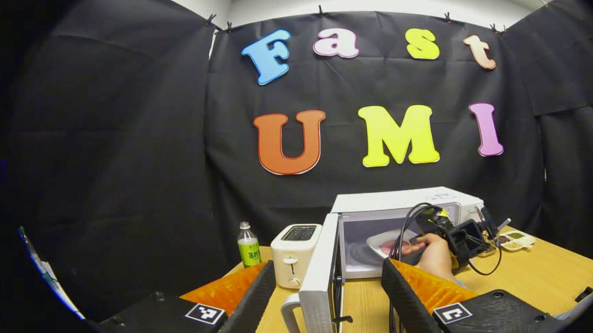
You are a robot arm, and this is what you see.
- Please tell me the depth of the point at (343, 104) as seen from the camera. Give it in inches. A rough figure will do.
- approx. 35 inches
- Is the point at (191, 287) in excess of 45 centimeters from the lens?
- yes
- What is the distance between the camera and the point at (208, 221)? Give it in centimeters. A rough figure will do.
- approx. 87 centimeters
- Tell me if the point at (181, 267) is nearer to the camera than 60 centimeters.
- no
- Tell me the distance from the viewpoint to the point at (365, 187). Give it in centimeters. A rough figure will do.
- approx. 84 centimeters
